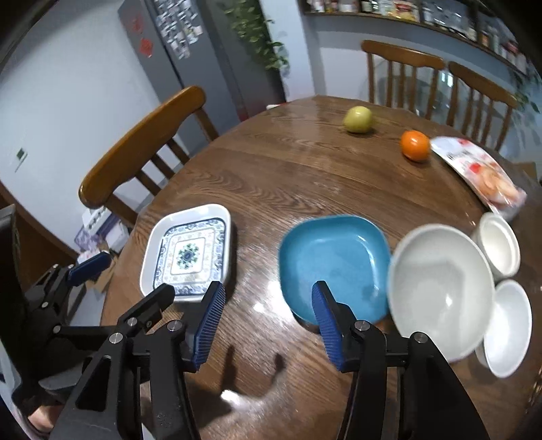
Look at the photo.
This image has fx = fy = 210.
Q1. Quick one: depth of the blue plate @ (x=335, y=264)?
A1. 23.6 centimeters

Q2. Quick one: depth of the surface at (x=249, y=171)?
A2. 37.4 centimeters

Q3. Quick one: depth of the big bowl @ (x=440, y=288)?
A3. 18.0 centimeters

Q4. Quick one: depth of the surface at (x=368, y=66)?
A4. 72.1 centimeters

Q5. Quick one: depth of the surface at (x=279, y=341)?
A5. 20.8 centimeters

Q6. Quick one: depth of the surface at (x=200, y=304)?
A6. 9.3 centimeters

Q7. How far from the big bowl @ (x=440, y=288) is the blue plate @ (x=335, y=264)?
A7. 14.1 centimeters

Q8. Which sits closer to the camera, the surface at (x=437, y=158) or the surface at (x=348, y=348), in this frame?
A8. The surface at (x=348, y=348)

